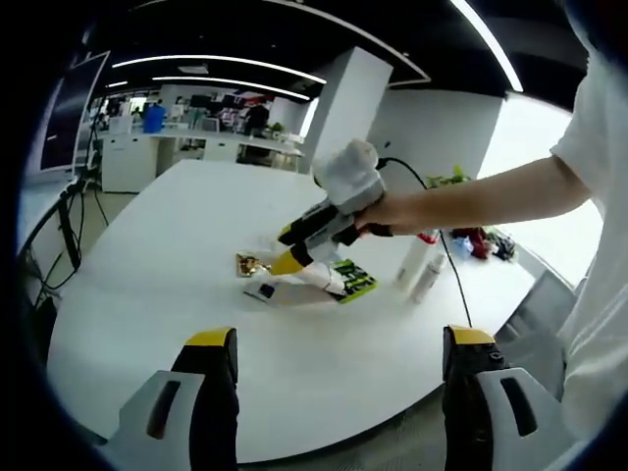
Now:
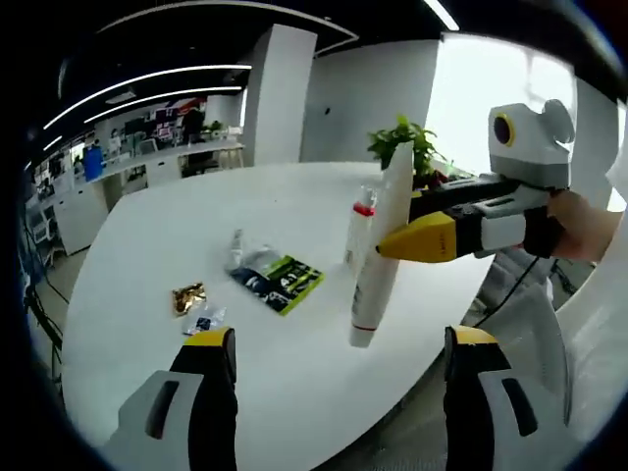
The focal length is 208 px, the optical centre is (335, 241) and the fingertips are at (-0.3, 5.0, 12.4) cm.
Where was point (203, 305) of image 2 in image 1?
[267, 275]
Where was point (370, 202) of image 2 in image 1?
[431, 233]
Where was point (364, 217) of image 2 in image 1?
[425, 244]
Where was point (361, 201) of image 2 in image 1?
[426, 231]
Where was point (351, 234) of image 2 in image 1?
[409, 255]
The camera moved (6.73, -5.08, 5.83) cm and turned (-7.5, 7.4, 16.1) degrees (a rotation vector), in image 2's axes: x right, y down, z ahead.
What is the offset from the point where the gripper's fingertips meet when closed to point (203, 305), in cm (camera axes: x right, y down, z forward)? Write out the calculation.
Match in image 1: (267, 275)
Lens distortion: too large to triangulate
Depth by eye ≈ 27.2 cm
Right of the camera ≈ -21.0 cm
Down from the camera ≈ 10.3 cm
From the fingertips = (right, down, depth) − fingertips = (-21.0, 10.3, 27.2) − (-0.3, 5.0, 12.4) = (-20.7, 5.3, 14.8) cm
Would closing now pinch that exact spot? no
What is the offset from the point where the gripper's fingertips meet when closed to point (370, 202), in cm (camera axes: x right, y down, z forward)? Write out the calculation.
Match in image 1: (431, 233)
Lens distortion: too large to triangulate
Depth by eye ≈ 34.1 cm
Right of the camera ≈ 5.9 cm
Down from the camera ≈ -6.5 cm
From the fingertips = (right, down, depth) − fingertips = (5.9, -6.5, 34.1) − (-0.3, 5.0, 12.4) = (6.2, -11.5, 21.7) cm
Would closing now pinch that exact spot? no
